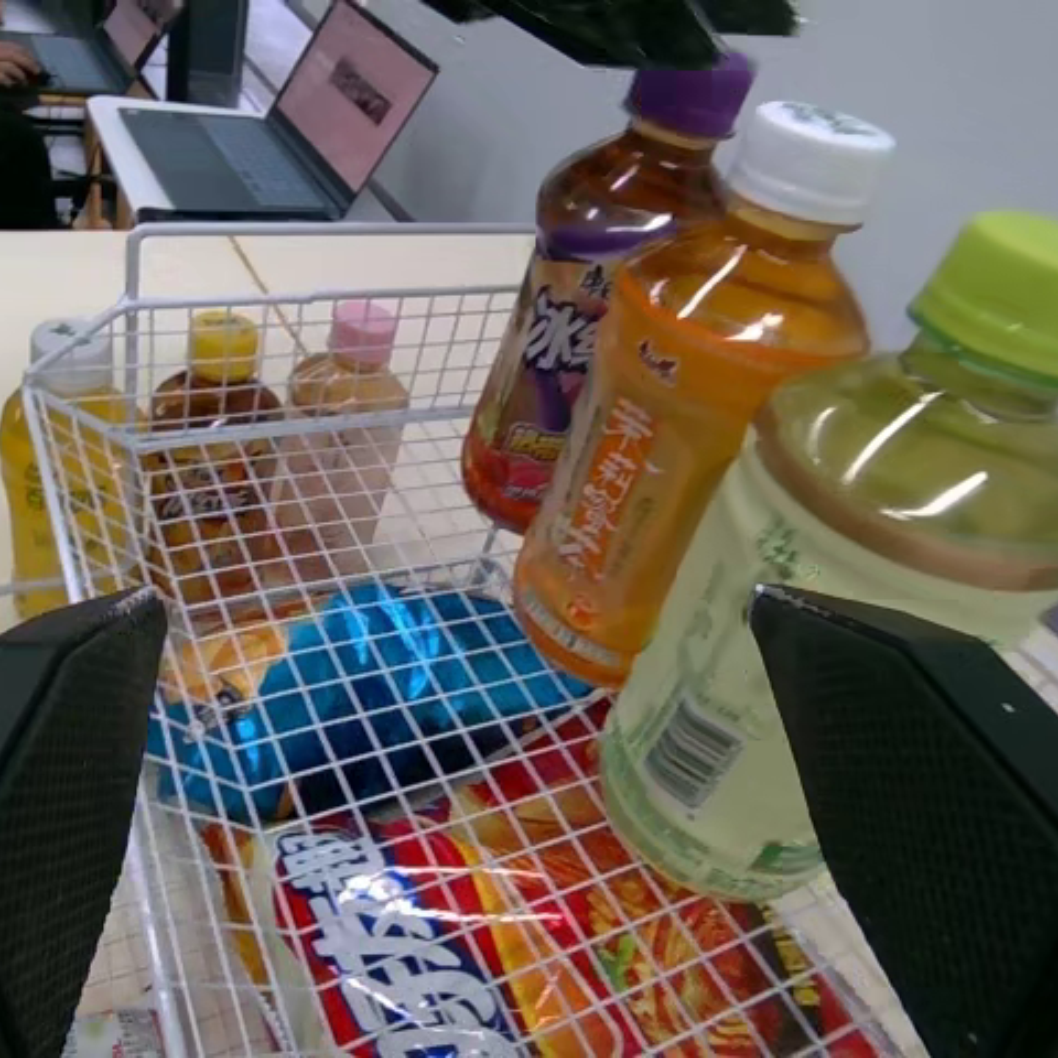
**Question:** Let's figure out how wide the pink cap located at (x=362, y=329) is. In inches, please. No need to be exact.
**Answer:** Around 1 in

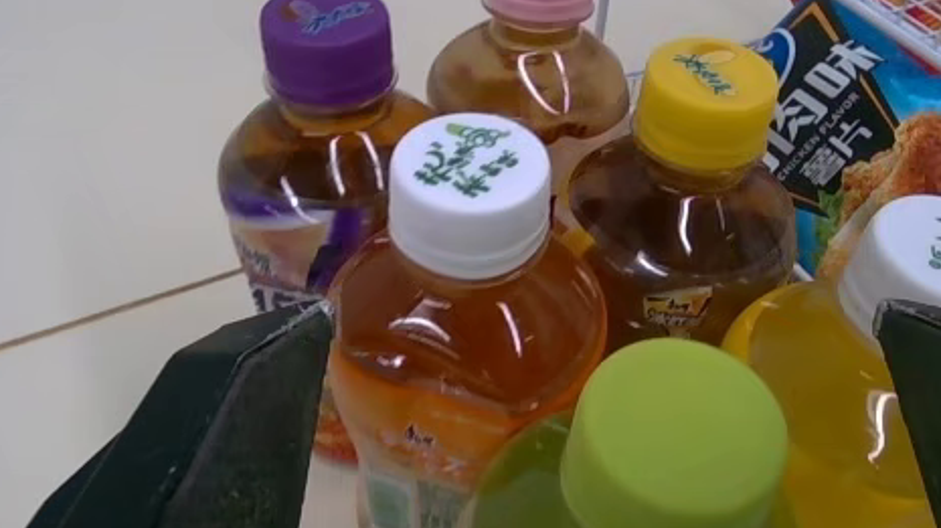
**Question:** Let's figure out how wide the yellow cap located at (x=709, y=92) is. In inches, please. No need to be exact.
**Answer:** Around 1 in

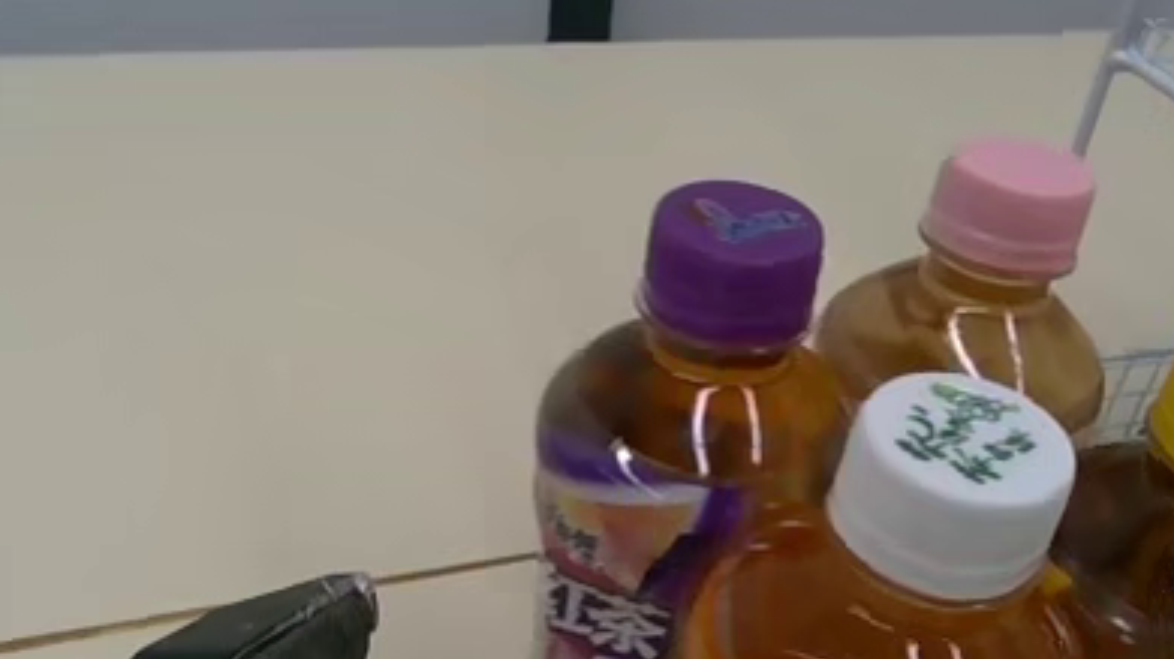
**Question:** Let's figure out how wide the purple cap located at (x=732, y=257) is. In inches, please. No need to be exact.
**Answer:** Around 1 in

